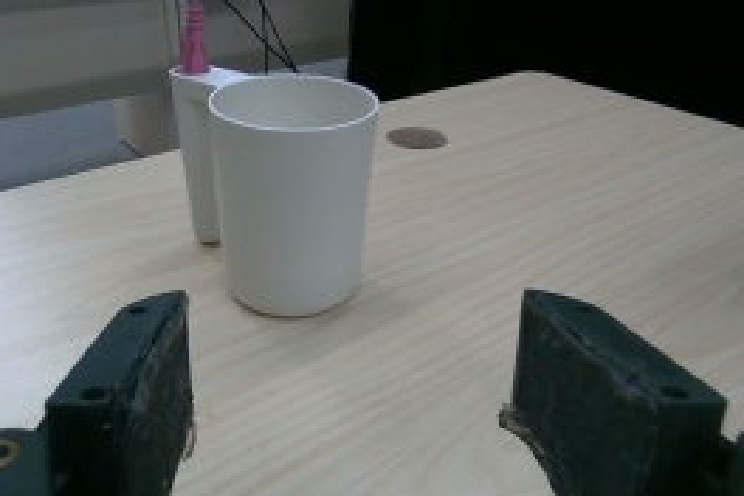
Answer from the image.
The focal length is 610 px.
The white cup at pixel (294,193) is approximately 0.07 metres in width.
